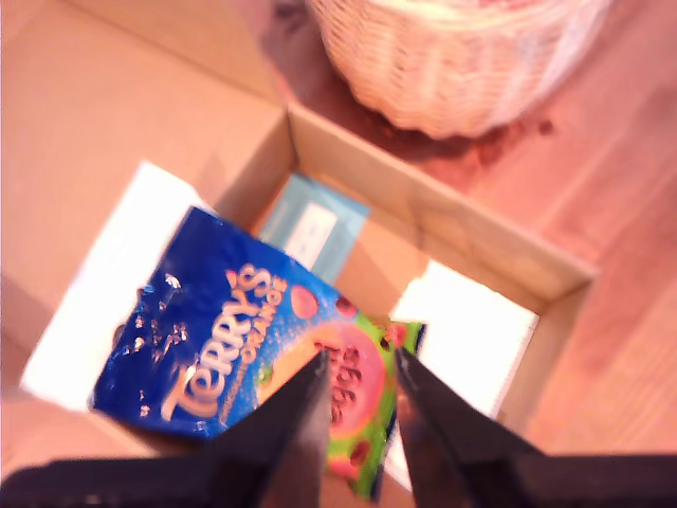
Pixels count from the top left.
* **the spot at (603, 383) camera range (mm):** 299
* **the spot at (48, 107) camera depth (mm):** 290
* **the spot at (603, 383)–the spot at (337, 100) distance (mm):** 262
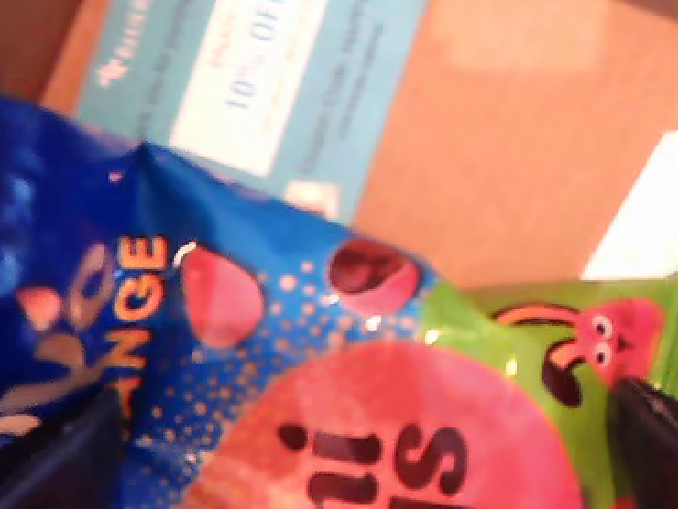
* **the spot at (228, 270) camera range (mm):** 125
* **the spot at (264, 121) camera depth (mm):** 155
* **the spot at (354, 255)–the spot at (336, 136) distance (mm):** 36
